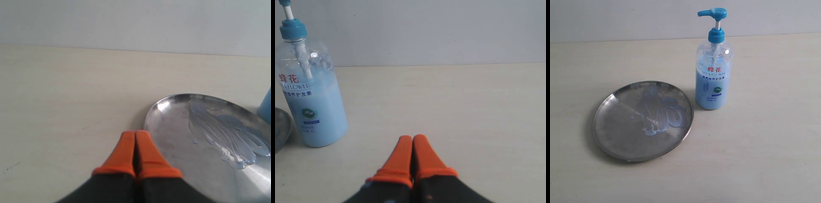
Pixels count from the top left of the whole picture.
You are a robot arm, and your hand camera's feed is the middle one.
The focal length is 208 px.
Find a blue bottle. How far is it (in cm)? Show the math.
Location: (313, 97)
Edge pixels: (284, 20), (334, 142)
Span in pixels = √((334 - 284)² + (142 - 20)²) = 132 px
True span ≈ 22.0 cm
Distance = focal length × true span / span in pixels = 208 × 22.0 / 132 = 34.7 cm
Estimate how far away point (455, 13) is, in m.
0.592
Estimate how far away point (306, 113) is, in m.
0.345
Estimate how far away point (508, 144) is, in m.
0.369
